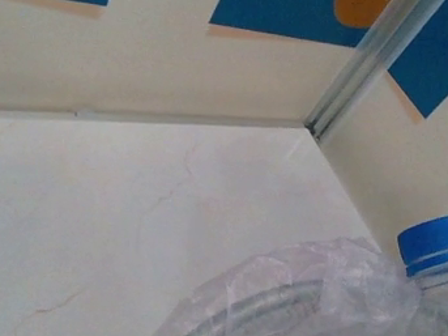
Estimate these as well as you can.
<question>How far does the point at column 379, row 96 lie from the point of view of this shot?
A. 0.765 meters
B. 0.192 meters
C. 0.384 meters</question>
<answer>A</answer>
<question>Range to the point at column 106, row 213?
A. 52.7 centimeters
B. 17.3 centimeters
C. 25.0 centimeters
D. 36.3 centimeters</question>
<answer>A</answer>
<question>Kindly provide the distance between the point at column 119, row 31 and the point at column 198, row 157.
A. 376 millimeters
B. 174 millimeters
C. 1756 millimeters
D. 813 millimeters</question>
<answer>B</answer>
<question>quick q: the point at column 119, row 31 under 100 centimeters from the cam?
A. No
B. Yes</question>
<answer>B</answer>
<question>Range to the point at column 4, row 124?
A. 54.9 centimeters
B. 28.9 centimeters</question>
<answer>A</answer>
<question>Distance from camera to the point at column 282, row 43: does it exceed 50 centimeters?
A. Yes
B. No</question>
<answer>A</answer>
